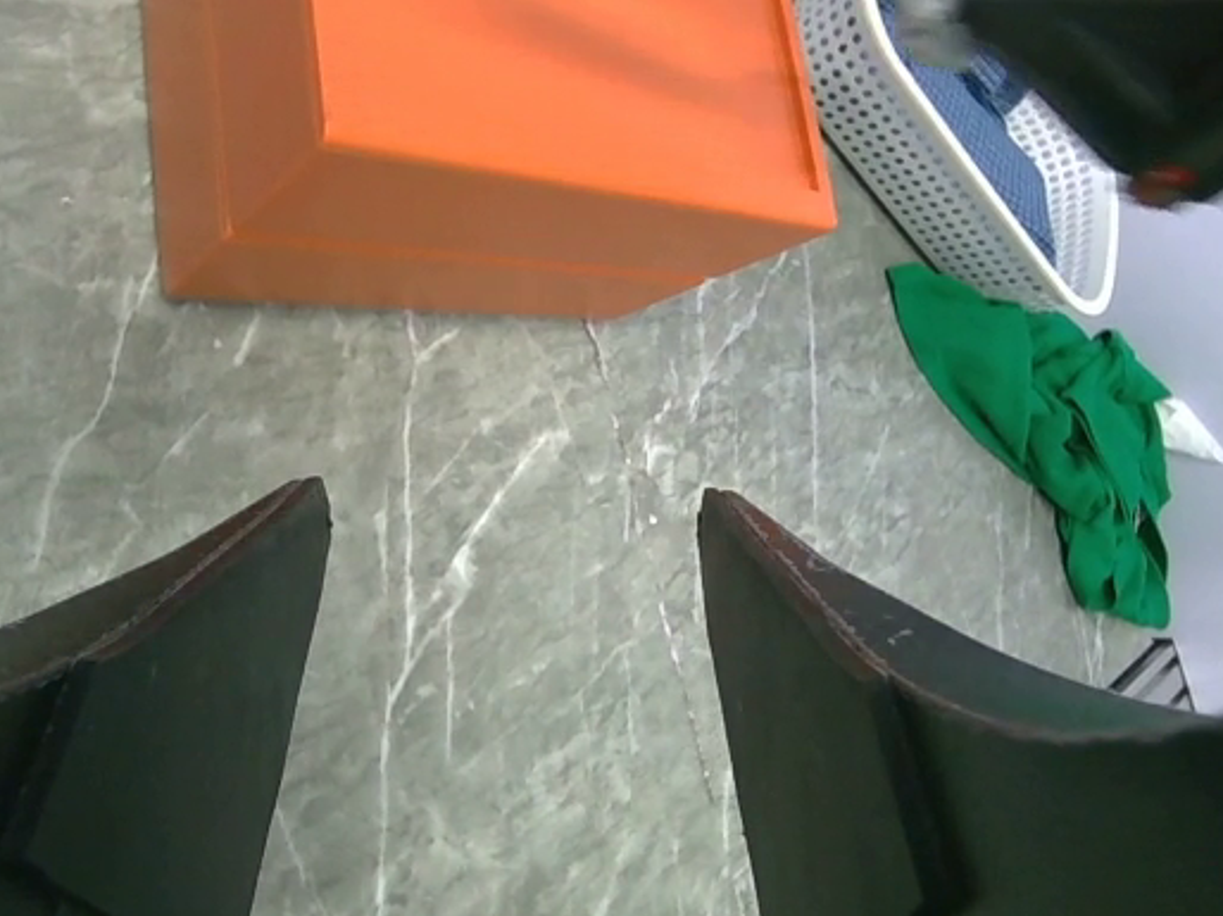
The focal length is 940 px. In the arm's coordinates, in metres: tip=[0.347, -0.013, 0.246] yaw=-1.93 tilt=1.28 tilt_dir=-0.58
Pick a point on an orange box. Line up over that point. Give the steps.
Orange box: pixel (474, 63)
Where the gripper would land: (135, 611)
Gap right in the image ≈ 0.038 m
Gap up in the image ≈ 0.156 m
Image right, in the arm's axes = (cos(yaw), sin(yaw)) = (cos(-1.93), sin(-1.93)) = (-0.352, -0.936)
Image up, in the arm's axes = (-sin(yaw), cos(yaw)) = (0.936, -0.352)
Move = gap right · image right + gap up · image up = 0.038 · (-0.352, -0.936) + 0.156 · (0.936, -0.352) = (0.133, -0.090) m
Goal = tip + move = (0.347, -0.013) + (0.133, -0.090) = (0.480, -0.103) m
Length of the move = √(0.133² + (-0.090)²) = 0.161 m
Already lined up (within 0.02 m)? 0.161 ≥ 0.02, so no
